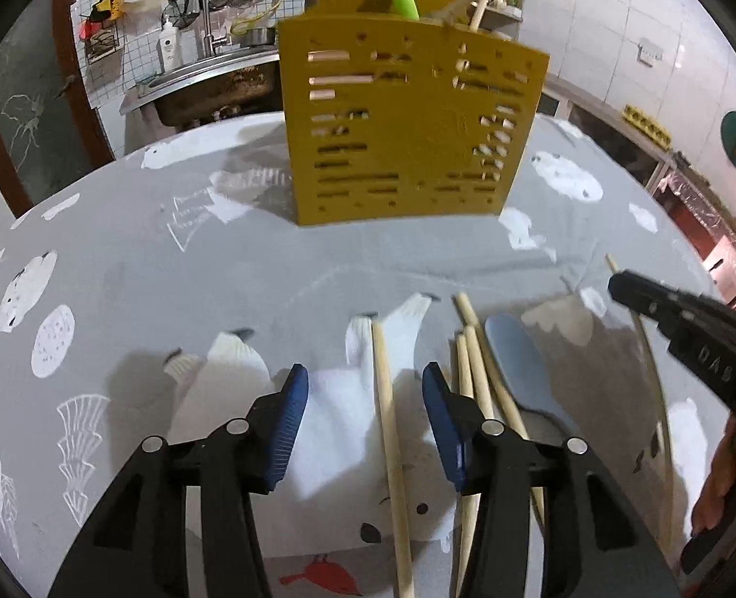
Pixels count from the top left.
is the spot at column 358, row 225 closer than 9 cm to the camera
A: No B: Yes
A
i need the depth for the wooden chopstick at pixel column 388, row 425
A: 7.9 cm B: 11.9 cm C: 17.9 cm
B
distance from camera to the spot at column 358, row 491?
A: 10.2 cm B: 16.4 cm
A
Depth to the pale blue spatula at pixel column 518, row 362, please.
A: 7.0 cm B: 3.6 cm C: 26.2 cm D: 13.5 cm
D
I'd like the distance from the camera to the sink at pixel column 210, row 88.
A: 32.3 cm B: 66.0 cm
B
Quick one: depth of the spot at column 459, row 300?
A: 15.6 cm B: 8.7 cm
A
